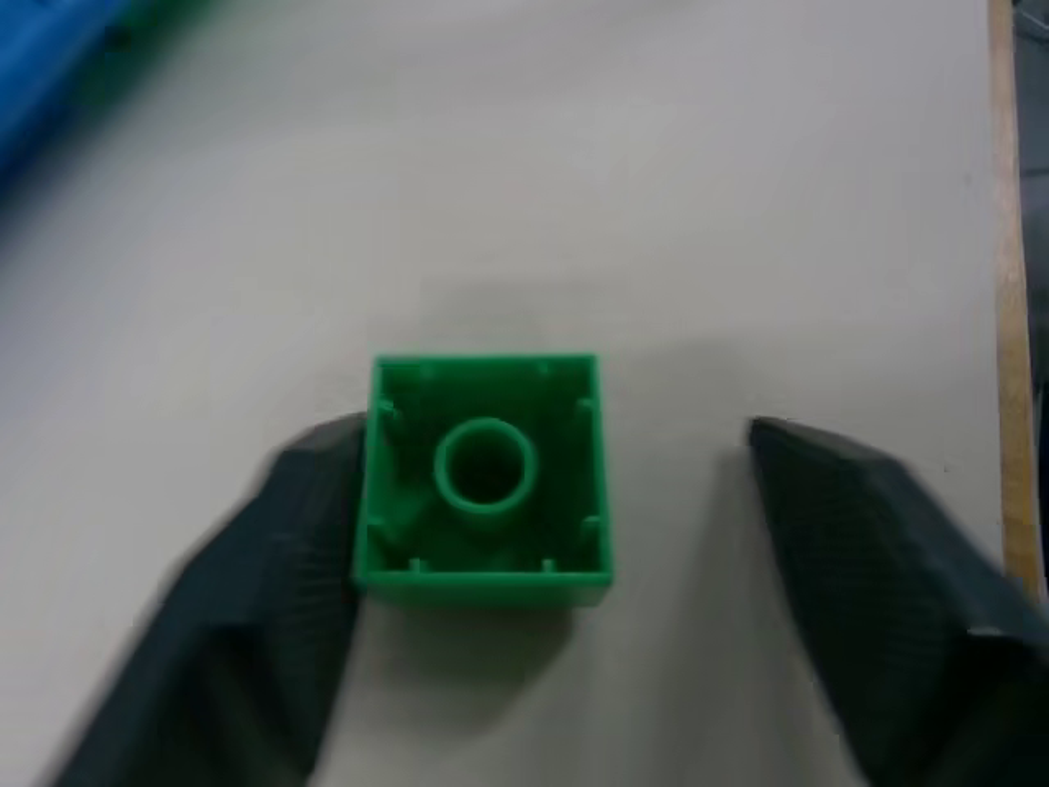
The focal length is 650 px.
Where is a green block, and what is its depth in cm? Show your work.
Position in the image: (489, 523)
Opposite edges: (364, 481), (603, 481)
Apparent size = 603 − 364 = 239 px
Physical size ≈ 3.1 cm
Depth = focal length × physical size ÷ apparent size = 650 × 3.1 ÷ 239 = 8.4 cm
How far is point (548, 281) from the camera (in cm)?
12.6
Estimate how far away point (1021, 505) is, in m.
0.105
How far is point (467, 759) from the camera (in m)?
0.091
